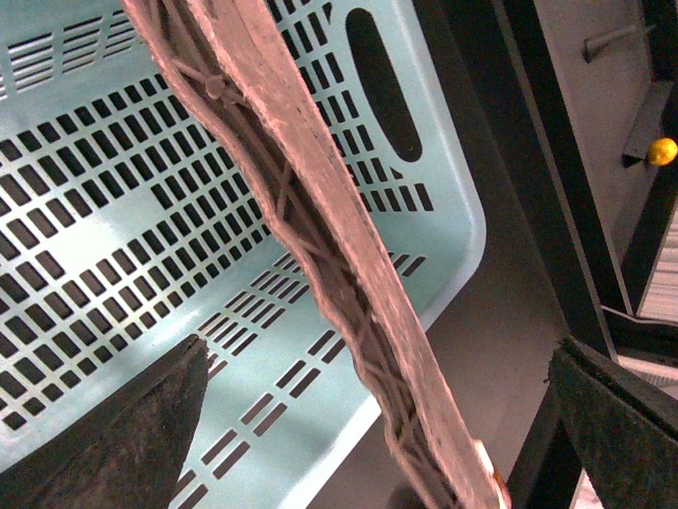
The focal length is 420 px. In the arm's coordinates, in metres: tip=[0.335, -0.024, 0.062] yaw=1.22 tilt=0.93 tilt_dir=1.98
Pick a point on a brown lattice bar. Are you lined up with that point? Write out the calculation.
Brown lattice bar: at (318, 233)
Spot straight below the gripper: (375, 349)
Gap right in the picture ~ -0.024 m
Gap up in the picture ~ 0.024 m
Picture right, in the arm's axes = (cos(yaw), sin(yaw)) = (cos(1.22), sin(1.22)) = (0.344, 0.939)
Picture up, in the arm's axes = (-sin(yaw), cos(yaw)) = (-0.939, 0.344)
Move = gap right * picture right + gap up * picture up = -0.024 * (0.344, 0.939) + 0.024 * (-0.939, 0.344) = (-0.031, -0.014) m
New position = tip + move = (0.335, -0.024) + (-0.031, -0.014) = (0.304, -0.038) m
Length of the move = sqrt((-0.031)**2 + (-0.014)**2) = 0.034 m
Lined up (within 0.02 m)? 0.034 >= 0.02, so no
